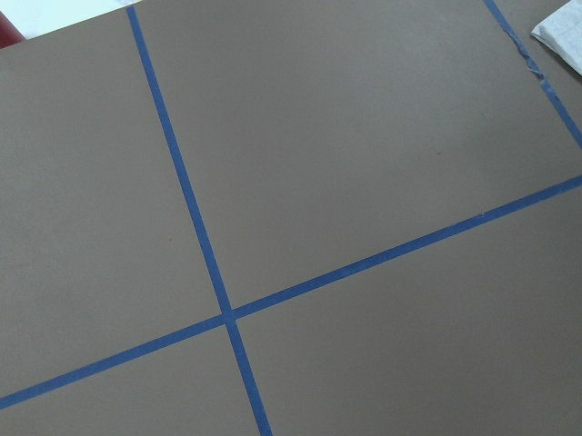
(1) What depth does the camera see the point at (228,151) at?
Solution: about 0.457 m
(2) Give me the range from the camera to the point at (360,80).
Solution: about 0.475 m
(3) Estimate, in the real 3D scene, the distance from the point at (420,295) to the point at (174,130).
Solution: about 0.312 m
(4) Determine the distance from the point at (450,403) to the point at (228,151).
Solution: about 0.327 m
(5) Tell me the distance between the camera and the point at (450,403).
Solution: about 0.375 m
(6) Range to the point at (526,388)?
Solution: about 0.376 m
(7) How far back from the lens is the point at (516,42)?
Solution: about 0.481 m
